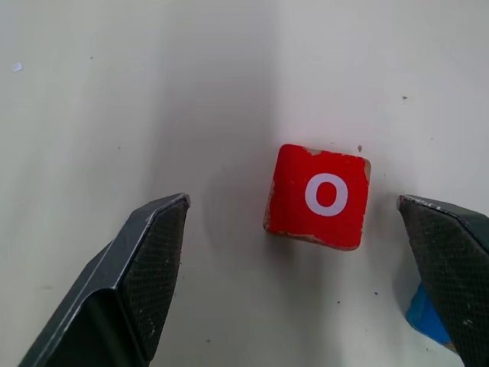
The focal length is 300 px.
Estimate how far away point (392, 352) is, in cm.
9.7
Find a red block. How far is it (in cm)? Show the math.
Location: (316, 204)
Endpoints: (271, 188), (365, 206)
Apparent span = √((365 - 271)² + (206 - 188)²) = 96 px
Physical span ≈ 3.1 cm
Depth = focal length · physical span / apparent span = 300 · 3.1 / 96 = 9.7 cm
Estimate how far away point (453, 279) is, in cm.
7.2
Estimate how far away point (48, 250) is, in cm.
11.0
